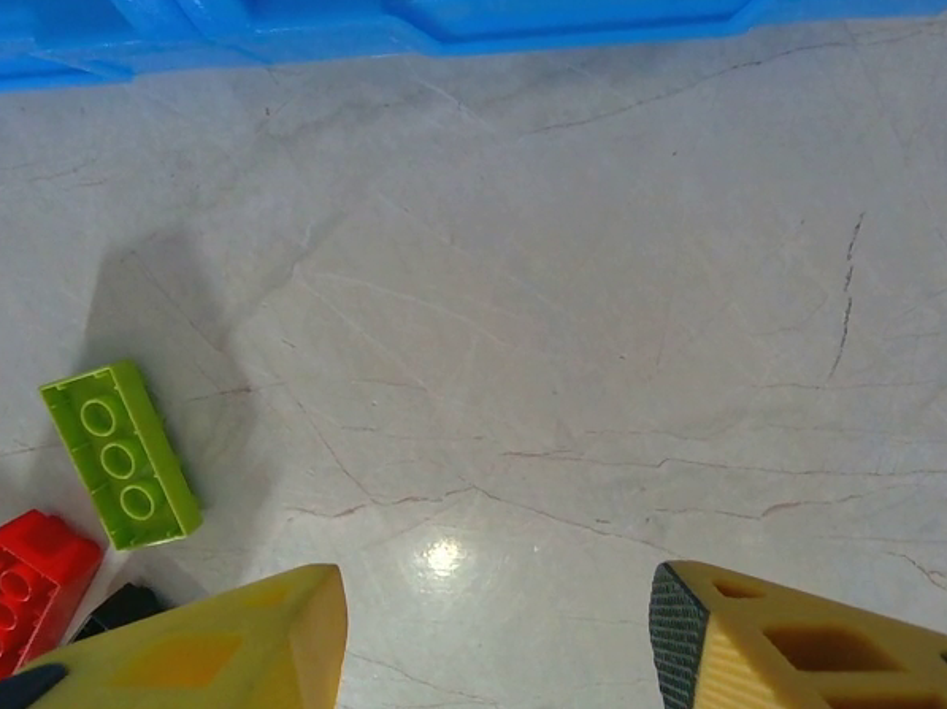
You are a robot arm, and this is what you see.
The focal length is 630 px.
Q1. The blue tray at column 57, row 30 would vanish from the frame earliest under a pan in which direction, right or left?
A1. right

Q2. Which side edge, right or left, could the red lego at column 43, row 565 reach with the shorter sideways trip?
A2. left

